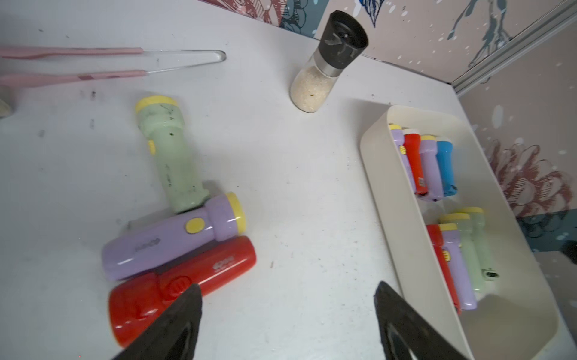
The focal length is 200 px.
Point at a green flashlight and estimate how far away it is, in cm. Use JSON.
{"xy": [169, 155], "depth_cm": 20.9}
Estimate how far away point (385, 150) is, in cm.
31.5
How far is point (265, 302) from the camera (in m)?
0.232
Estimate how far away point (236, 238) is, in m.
0.216
